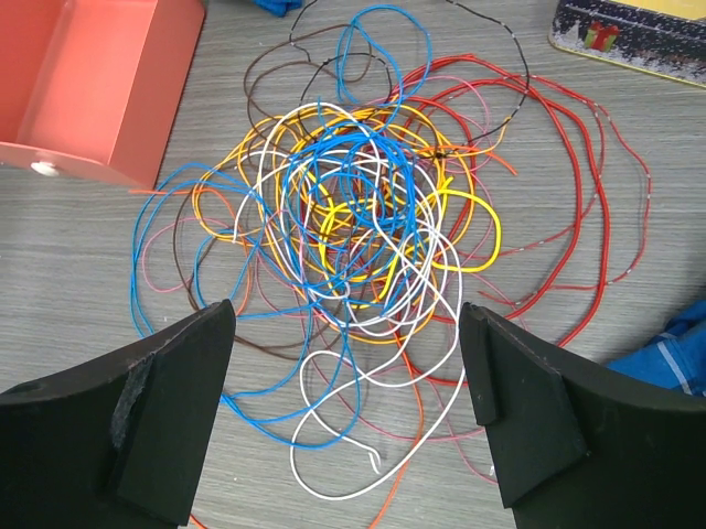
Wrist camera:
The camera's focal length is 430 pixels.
In gripper-forward terms, how far away is the blue checked cloth near (x=670, y=363) from the tips?
37 millimetres
Does reaching the blue checked cloth near (x=670, y=363) mean moving the hand left or right?
Right
